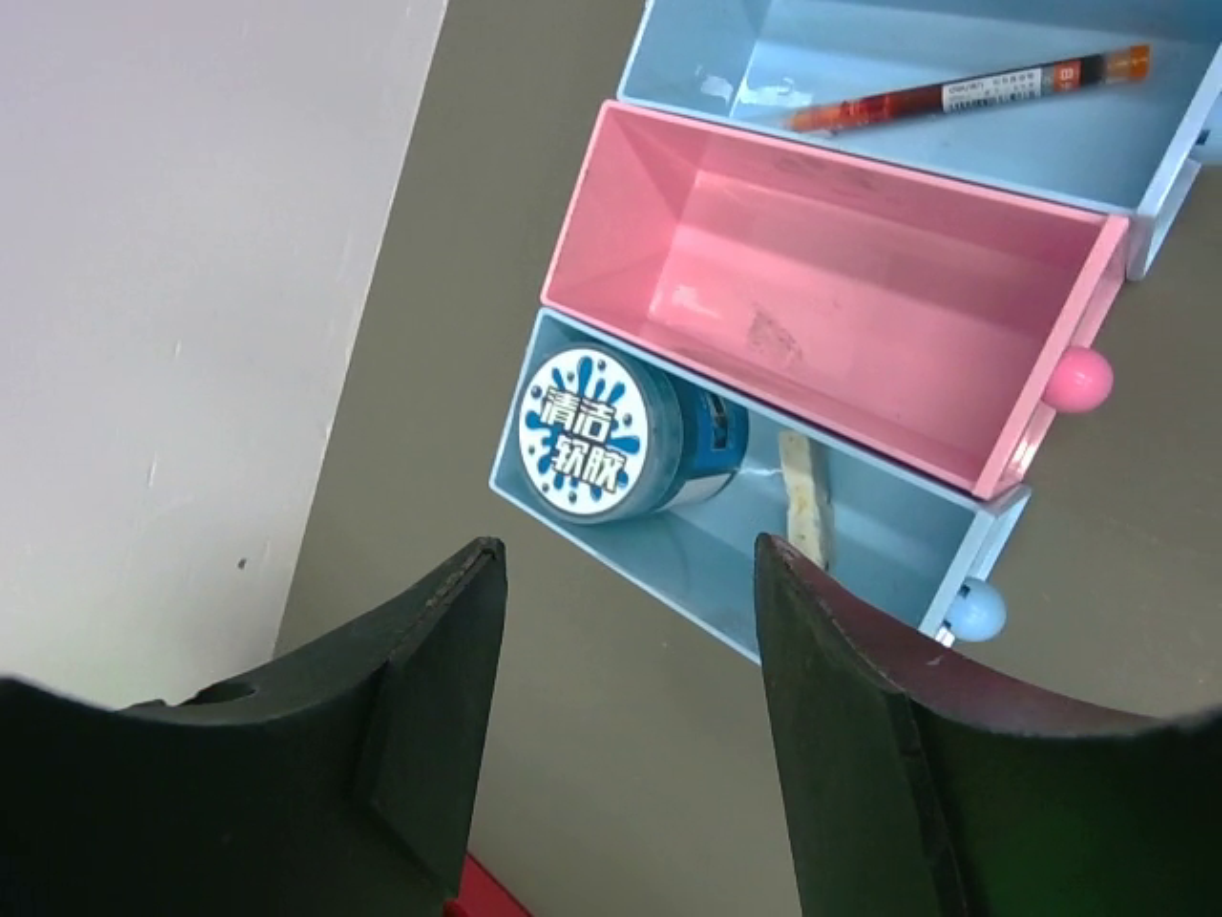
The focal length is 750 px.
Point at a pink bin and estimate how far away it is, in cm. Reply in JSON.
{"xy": [919, 314], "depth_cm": 26.9}
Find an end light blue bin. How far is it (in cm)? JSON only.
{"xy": [913, 535], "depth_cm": 27.2}
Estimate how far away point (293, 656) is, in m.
0.089
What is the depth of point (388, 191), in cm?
42.5
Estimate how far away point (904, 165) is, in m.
0.205
